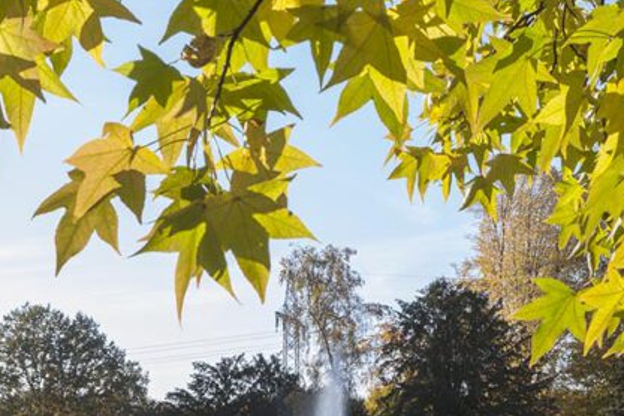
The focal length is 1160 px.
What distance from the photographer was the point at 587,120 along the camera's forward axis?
12.7 feet

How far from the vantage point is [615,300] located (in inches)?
121

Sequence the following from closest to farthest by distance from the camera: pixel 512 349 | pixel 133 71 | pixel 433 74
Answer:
pixel 133 71
pixel 433 74
pixel 512 349

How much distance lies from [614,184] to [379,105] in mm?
968

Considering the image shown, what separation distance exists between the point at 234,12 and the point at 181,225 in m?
0.55

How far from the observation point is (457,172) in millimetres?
4224

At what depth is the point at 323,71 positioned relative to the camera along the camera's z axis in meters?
2.15

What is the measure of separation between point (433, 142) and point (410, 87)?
2.08m

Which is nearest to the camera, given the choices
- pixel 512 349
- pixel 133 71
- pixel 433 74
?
pixel 133 71

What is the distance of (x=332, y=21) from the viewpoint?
195cm

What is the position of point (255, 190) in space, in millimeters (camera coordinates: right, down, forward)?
(-90, -27, 1851)

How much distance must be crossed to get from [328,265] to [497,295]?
5943mm

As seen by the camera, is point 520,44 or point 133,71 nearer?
point 133,71

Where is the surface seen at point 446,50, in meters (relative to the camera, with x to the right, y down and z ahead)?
(0.28, -0.33, 2.43)

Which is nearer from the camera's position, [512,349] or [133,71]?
[133,71]

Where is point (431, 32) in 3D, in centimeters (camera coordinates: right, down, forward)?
(27, -39, 261)

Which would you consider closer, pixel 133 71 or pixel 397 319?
pixel 133 71

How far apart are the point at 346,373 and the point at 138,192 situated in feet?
123

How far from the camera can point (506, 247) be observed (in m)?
39.6

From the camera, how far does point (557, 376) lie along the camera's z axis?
39.9 metres

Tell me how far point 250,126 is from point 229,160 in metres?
0.08

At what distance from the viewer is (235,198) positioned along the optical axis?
6.00 feet

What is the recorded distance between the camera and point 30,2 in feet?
7.75
